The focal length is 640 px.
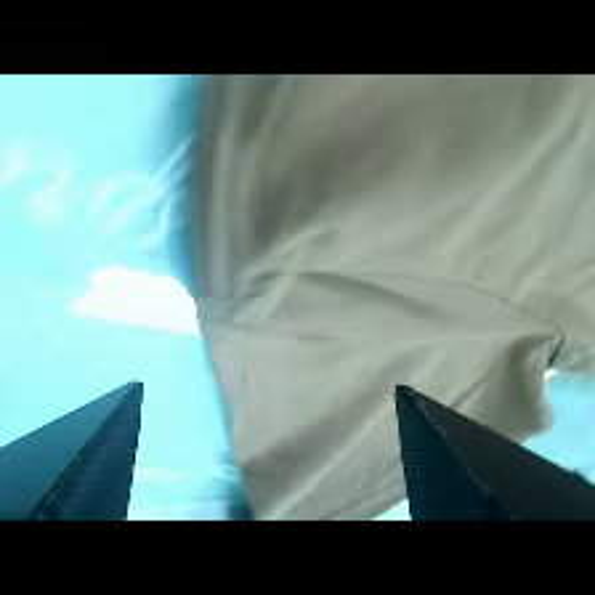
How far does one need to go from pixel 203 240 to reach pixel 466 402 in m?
0.20

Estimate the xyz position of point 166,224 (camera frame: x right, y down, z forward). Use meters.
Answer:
(-0.033, -0.025, 0.189)

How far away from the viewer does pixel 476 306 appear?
0.28 m

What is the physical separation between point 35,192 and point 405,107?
0.361 feet

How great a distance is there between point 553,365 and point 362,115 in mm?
224

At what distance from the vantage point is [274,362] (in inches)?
9.58

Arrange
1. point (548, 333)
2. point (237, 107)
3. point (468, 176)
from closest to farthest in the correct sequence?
point (237, 107), point (468, 176), point (548, 333)

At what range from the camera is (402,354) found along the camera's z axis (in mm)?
280

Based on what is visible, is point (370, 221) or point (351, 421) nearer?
point (370, 221)

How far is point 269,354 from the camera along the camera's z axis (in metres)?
0.24

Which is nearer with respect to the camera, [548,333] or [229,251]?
[229,251]

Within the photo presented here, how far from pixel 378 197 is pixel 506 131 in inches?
2.10

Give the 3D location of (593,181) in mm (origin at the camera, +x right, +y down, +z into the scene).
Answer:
(132, -53, 267)

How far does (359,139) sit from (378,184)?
0.02 metres

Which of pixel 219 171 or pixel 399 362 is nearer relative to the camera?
pixel 219 171

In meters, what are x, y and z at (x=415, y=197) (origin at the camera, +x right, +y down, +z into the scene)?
(0.048, -0.038, 0.220)

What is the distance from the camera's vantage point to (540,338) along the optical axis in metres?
0.33

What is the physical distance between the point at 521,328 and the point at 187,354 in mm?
177

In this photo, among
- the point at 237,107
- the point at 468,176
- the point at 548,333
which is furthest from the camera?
the point at 548,333

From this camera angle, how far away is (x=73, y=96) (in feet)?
0.51

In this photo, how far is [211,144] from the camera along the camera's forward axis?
0.571 feet

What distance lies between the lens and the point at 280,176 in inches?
7.47

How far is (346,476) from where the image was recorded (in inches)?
13.05
